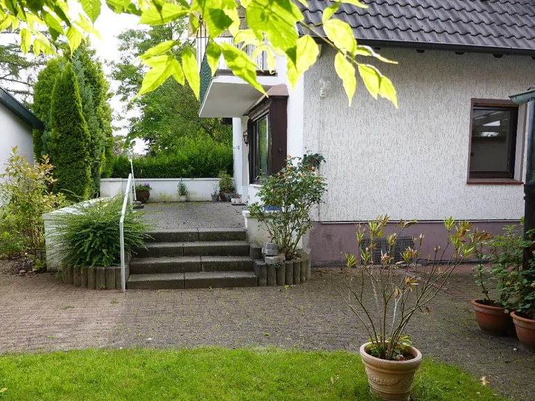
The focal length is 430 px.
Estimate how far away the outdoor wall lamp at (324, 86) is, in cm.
750.4
